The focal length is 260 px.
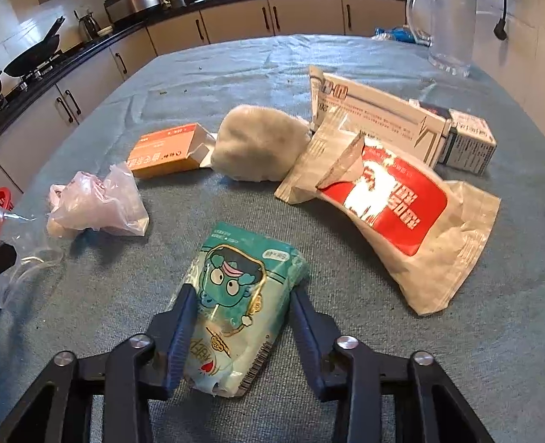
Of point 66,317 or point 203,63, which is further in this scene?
point 203,63

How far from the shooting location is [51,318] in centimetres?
12.5

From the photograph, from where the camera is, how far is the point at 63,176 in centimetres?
22.7

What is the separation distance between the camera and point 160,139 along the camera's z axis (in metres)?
0.194

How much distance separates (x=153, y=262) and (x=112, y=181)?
0.206 feet

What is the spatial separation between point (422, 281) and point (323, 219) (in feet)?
0.229

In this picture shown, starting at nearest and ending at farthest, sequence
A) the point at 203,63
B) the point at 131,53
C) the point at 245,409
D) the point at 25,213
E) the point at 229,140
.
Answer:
the point at 245,409, the point at 229,140, the point at 25,213, the point at 203,63, the point at 131,53

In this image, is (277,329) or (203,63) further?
(203,63)

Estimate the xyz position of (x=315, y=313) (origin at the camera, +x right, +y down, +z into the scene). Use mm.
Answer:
(17, 36, 98)

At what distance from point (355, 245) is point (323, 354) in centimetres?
8.1

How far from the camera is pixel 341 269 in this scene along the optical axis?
13.7 cm

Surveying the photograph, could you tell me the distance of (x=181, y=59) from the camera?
0.414m

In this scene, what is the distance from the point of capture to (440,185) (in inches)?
4.46

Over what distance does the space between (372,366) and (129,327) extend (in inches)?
4.95

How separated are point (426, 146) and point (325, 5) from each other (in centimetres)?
129.7

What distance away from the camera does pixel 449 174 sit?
172 millimetres

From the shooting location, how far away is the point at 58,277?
0.146m

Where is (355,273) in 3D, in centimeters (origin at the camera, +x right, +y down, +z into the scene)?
(4.5, 2.7, 13.5)

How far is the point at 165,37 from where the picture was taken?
3.768 ft

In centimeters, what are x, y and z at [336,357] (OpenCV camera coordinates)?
(2.1, 4.3, 7.4)

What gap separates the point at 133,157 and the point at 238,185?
9.3cm

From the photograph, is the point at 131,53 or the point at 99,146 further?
the point at 131,53

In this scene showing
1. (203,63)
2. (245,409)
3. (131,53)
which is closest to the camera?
(245,409)
